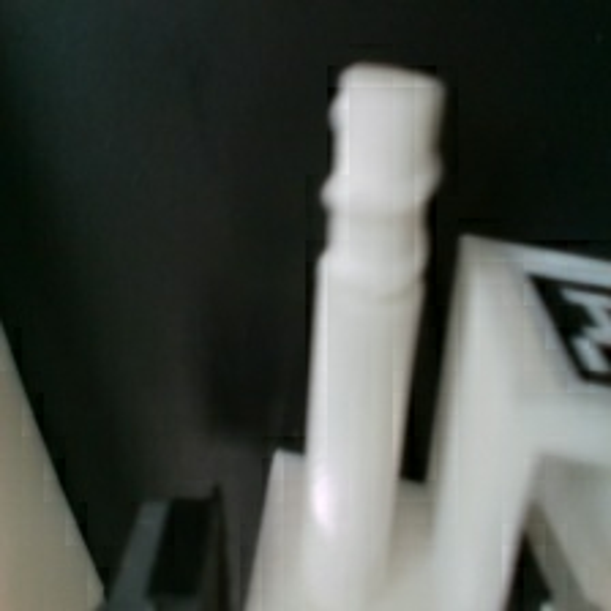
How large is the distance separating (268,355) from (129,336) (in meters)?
0.029

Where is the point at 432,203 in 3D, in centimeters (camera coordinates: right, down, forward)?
(2.2, -1.0, 7.6)

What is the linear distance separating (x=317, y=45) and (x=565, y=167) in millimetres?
43

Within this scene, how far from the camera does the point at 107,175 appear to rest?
0.269 ft

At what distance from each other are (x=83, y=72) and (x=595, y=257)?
0.092 m

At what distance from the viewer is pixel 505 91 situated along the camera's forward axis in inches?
2.78

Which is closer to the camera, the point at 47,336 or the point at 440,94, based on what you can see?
the point at 440,94

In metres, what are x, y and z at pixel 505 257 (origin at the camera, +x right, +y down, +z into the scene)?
(0.033, -0.004, 0.073)

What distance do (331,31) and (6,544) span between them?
0.261 ft

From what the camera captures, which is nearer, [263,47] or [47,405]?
[263,47]

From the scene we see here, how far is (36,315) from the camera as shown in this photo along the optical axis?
9.1 centimetres

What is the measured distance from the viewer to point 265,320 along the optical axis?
0.085m

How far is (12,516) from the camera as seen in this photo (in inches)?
3.23

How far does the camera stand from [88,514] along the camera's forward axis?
0.102 metres

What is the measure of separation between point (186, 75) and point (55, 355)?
47mm

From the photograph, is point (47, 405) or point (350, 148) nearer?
point (350, 148)

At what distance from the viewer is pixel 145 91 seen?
7.8 cm

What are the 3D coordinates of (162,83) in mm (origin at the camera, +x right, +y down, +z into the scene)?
(-26, -22, 77)

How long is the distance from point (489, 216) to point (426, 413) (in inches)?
0.88

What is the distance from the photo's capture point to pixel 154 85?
0.253 feet

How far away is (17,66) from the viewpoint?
0.260 ft
